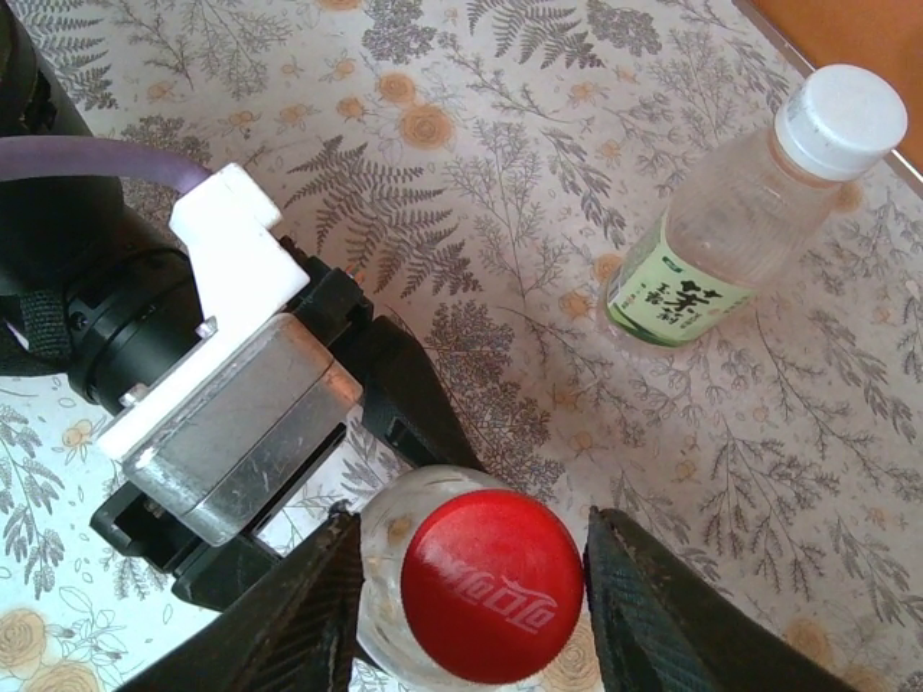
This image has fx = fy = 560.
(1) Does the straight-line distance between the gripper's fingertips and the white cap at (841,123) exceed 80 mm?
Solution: Yes.
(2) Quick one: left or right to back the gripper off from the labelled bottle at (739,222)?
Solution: left
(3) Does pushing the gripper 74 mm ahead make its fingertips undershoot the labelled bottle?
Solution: Yes.
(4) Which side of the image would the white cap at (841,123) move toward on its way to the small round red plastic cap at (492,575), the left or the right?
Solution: left
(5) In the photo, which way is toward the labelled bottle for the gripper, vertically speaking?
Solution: up
